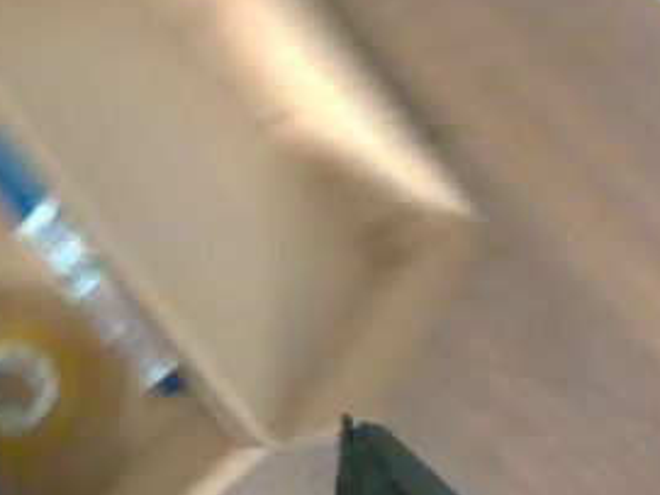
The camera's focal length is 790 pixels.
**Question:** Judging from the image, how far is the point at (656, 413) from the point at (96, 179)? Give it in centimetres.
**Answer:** 30 centimetres.

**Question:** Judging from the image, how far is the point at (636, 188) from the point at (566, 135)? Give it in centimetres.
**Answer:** 4 centimetres.

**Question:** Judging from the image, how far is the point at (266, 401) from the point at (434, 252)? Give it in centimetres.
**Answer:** 14 centimetres.

